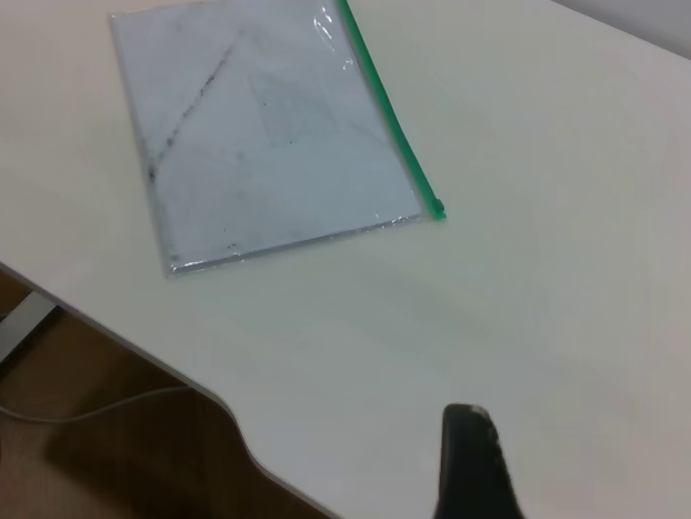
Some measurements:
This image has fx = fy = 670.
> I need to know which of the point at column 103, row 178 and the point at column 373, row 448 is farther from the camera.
The point at column 103, row 178.
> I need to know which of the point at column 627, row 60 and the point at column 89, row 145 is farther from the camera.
The point at column 627, row 60.
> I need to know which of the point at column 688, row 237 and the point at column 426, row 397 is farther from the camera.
The point at column 688, row 237.
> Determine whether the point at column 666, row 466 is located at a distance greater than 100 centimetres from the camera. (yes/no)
No.
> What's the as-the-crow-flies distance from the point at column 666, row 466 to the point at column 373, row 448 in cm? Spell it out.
Twenty-one centimetres.
